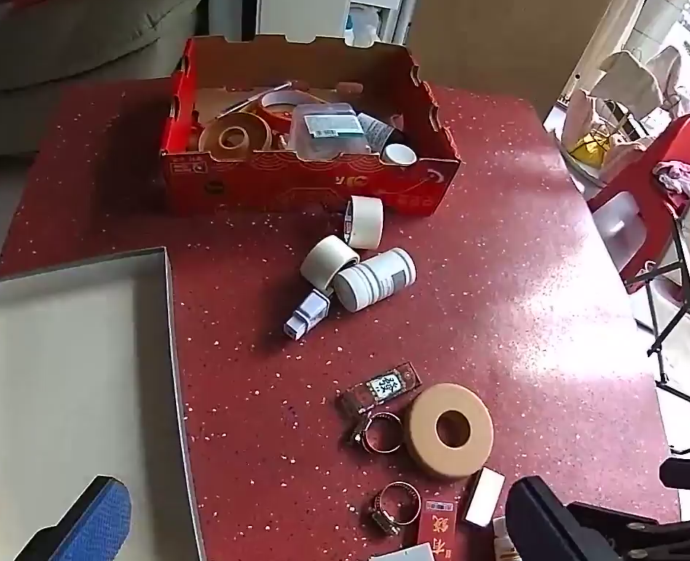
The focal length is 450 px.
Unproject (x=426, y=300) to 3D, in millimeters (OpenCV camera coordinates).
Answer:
(73, 17, 398)

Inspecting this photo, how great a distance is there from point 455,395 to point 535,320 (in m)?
0.13

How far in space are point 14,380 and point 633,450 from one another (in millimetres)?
571

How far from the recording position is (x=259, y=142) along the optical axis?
1.394 ft

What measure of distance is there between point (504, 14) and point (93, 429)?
5.533 ft

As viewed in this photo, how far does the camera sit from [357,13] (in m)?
1.53

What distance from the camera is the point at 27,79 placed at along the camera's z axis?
31.40 inches

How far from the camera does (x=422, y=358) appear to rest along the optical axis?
0.37 m

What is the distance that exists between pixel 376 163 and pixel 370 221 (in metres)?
0.05

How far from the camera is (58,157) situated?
0.43 metres

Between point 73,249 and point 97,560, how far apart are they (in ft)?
1.22

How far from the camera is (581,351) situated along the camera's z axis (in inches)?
15.71

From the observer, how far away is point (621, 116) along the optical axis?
1.66 meters

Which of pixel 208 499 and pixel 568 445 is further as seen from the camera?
pixel 568 445

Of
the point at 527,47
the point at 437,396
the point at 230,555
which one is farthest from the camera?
the point at 527,47

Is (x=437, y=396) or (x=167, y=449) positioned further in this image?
(x=437, y=396)

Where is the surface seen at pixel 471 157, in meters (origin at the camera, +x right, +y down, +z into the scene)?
(0.155, -0.155, 0.523)

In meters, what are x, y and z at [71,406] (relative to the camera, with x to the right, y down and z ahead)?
(-0.211, 0.091, 0.289)

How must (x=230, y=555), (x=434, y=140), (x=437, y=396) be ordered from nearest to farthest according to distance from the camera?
(x=230, y=555) < (x=437, y=396) < (x=434, y=140)

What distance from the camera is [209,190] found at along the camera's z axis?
15.33 inches

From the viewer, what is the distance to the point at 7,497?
0.780 feet

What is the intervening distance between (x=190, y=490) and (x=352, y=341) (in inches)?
6.82

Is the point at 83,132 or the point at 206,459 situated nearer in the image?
the point at 206,459
